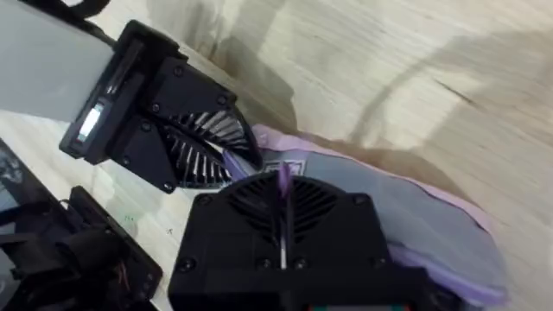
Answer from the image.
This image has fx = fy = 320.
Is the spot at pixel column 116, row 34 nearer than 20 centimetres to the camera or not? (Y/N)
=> N
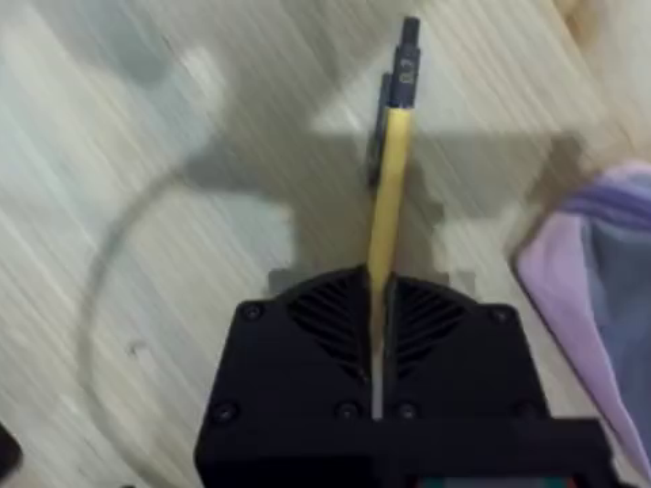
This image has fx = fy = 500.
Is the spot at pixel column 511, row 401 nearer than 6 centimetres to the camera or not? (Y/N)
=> N
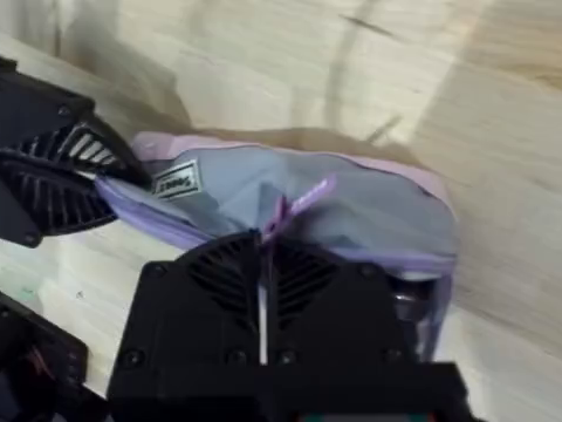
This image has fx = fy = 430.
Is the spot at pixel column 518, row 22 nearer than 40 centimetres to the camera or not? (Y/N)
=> Y
